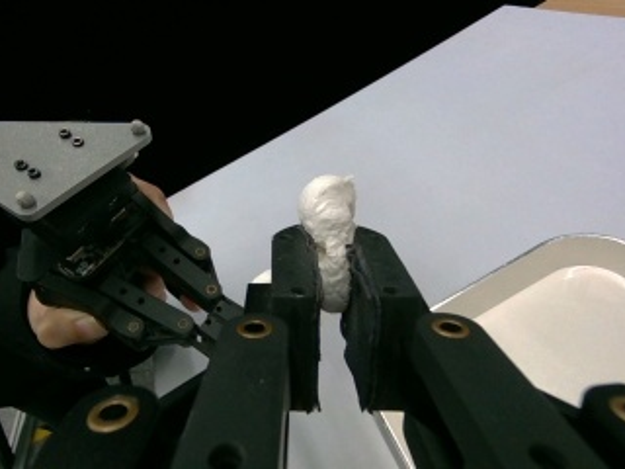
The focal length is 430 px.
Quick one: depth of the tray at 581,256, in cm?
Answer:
Approx. 23.6 cm
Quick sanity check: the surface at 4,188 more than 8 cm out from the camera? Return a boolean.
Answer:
True
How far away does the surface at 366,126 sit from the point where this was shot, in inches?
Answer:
Approx. 17.6 in
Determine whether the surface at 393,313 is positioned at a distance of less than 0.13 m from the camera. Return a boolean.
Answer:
True
